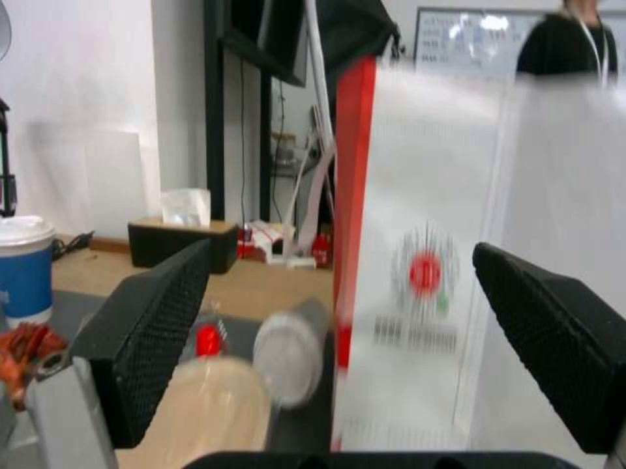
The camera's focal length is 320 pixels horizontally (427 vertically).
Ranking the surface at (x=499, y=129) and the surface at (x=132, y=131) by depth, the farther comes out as the surface at (x=132, y=131).
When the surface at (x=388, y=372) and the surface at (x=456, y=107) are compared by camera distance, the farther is the surface at (x=388, y=372).
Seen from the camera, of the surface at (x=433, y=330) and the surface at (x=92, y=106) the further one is the surface at (x=92, y=106).
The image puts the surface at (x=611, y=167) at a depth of 160 mm.
